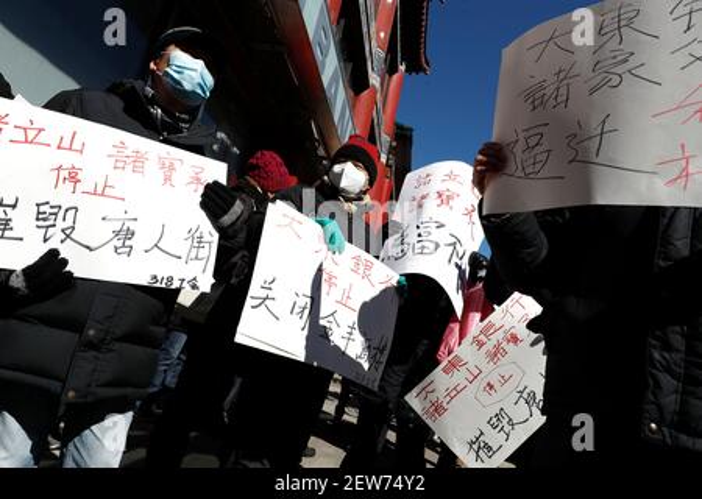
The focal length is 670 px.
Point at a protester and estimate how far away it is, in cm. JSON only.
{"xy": [287, 376], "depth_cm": 247.4}
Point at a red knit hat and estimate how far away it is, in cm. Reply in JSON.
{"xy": [359, 155], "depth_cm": 284.8}
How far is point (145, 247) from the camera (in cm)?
191.0
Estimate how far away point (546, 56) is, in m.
1.79
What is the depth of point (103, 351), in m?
1.84
